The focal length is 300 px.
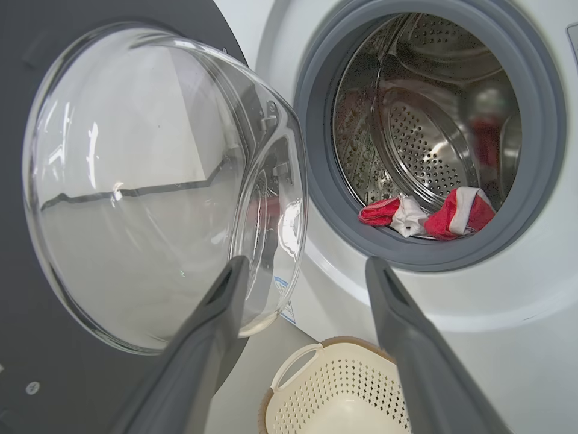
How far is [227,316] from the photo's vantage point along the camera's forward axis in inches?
3.24

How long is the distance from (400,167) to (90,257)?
74.9cm

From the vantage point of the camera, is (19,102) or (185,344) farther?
(19,102)

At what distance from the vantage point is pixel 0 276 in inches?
6.06

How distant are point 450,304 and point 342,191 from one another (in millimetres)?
256

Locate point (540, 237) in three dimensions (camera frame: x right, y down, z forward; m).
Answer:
(0.251, 0.020, 0.280)

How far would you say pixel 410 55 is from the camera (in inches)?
25.75

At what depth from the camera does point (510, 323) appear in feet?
1.03

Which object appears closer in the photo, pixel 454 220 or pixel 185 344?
pixel 185 344

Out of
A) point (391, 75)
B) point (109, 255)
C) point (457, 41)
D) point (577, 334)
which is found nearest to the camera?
point (109, 255)

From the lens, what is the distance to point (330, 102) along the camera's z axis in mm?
492

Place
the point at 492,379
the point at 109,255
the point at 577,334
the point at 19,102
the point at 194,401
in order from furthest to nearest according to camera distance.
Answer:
1. the point at 492,379
2. the point at 577,334
3. the point at 109,255
4. the point at 19,102
5. the point at 194,401

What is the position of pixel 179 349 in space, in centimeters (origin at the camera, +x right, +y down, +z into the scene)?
(-2.6, 3.2, 6.9)

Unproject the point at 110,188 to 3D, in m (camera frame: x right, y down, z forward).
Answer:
(-0.122, -0.019, 0.205)

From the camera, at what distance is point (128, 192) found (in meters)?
0.21

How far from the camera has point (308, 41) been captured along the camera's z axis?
403 millimetres

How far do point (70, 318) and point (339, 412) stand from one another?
535 mm

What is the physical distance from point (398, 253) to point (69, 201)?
14.97 inches

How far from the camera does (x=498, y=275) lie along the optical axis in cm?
32.5

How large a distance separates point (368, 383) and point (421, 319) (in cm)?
55.4

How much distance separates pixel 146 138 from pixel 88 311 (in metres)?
0.13

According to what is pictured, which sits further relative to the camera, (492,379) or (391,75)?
(391,75)

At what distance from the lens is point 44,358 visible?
0.564 ft
